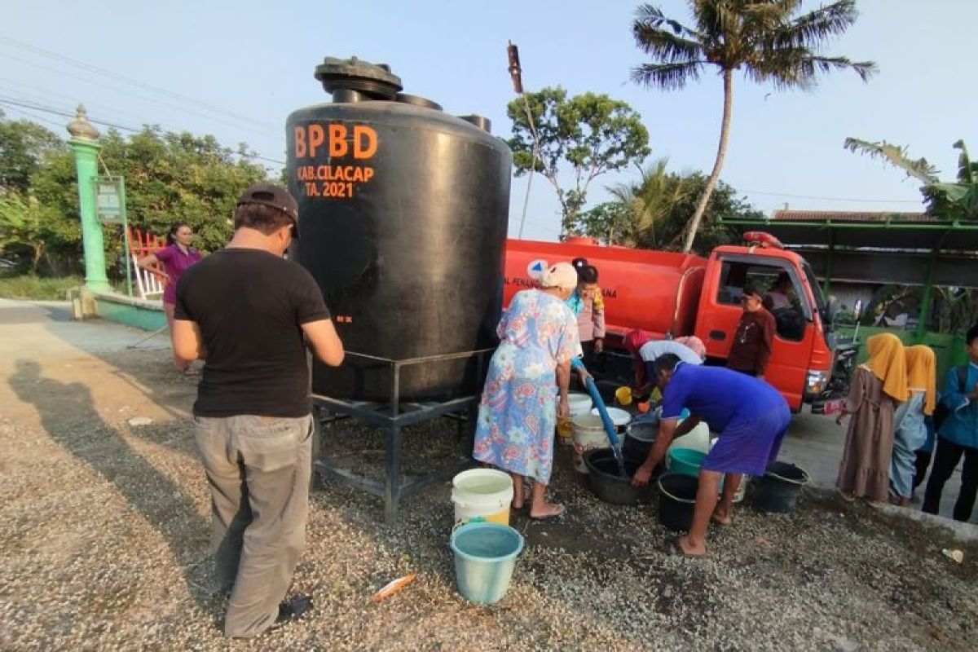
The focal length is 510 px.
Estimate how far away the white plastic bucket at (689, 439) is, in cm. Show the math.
Edge pixels: (670, 444), (710, 444)
Actual size ≈ 32.7 cm
Size in pixels = 710 - 670 = 40 px
Distance = focal length · actual size / size in pixels = 510 · 32.7 / 40 = 416.9 cm
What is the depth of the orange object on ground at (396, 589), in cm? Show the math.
Edge pixels: (372, 600), (414, 574)
Actual size ≈ 26.3 cm
Size in pixels = √((414 - 372)² + (600 - 574)²) = 49 px
Distance = focal length · actual size / size in pixels = 510 · 26.3 / 49 = 273.7 cm
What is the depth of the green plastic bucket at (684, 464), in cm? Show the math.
Edge pixels: (666, 457), (703, 463)
Actual size ≈ 28.8 cm
Size in pixels = √((703 - 666)² + (463 - 457)²) = 37 px
Distance = focal length · actual size / size in pixels = 510 · 28.8 / 37 = 397.0 cm
